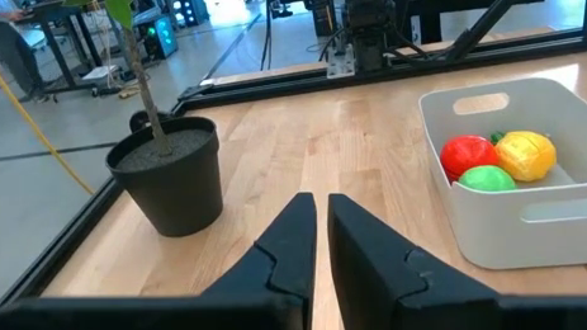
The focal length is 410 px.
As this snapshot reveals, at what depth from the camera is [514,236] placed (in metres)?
0.302

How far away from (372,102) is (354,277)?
1.967ft

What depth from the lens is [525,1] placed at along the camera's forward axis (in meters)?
0.919

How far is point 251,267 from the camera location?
0.067 m

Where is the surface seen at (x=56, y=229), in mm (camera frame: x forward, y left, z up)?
(2109, 1229, -331)

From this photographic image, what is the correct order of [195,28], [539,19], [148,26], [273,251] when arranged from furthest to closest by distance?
1. [195,28]
2. [148,26]
3. [539,19]
4. [273,251]

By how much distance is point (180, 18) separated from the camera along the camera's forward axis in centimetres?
481.4

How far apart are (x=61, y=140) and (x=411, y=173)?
3.286m

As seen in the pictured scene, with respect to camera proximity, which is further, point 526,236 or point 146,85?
point 146,85

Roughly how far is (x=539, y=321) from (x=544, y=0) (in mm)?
1133

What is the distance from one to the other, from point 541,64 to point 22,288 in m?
0.761

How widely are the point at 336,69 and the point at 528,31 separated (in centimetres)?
36.2

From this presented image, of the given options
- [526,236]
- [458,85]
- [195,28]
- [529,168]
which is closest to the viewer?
[526,236]

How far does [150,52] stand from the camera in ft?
14.603

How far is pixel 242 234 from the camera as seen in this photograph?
433 mm

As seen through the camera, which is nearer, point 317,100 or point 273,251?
point 273,251

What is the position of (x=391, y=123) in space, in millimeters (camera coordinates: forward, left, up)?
(579, -137, 58)

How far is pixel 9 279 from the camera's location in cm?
182.4

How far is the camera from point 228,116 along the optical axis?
2.378ft

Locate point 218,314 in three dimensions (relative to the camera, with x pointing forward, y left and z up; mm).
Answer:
(36, 6, -13)

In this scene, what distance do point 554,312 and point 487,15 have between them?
73.0 cm

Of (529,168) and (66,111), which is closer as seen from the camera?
(529,168)

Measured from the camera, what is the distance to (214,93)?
2.664 ft
